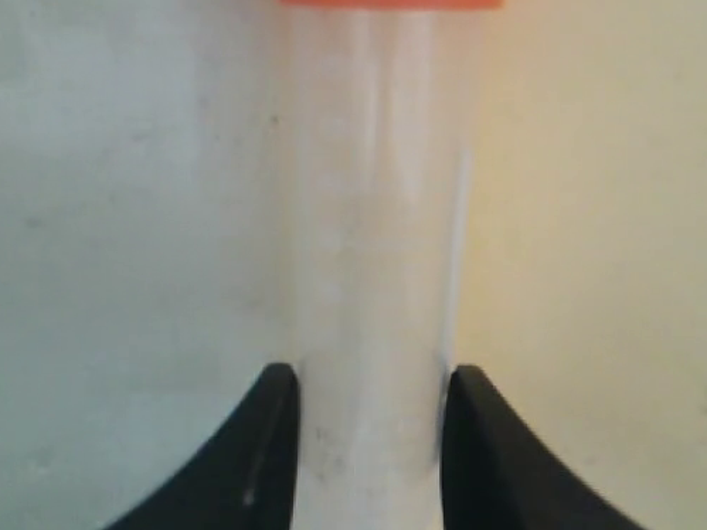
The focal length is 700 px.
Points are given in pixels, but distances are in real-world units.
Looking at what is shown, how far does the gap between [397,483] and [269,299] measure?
44 millimetres

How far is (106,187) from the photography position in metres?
0.12

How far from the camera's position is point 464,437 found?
3.86 inches

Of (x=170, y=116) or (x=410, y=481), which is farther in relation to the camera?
(x=410, y=481)

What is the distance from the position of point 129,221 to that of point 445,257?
0.06 meters

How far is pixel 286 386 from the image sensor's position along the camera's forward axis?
0.11 meters

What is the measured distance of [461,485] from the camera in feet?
0.33

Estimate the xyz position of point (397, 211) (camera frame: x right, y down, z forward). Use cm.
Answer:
(0.7, -0.9, 11.7)

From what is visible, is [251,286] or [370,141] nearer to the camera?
[370,141]

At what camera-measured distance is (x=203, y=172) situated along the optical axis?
12.1cm

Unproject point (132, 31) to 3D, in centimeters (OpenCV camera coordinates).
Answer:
(-3.4, -3.6, 10.9)

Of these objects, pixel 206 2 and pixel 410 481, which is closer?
pixel 206 2

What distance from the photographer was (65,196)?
11.2 centimetres

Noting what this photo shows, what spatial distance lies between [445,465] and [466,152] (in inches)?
2.05

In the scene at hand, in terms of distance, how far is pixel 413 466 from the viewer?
0.452 feet

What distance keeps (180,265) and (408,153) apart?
4.5cm

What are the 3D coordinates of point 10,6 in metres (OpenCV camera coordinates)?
(-0.049, -0.037, 0.101)

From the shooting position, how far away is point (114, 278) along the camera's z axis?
0.394 feet

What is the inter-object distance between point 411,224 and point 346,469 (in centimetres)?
5.0

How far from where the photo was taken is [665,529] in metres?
0.15

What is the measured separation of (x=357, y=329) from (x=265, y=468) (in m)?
0.04
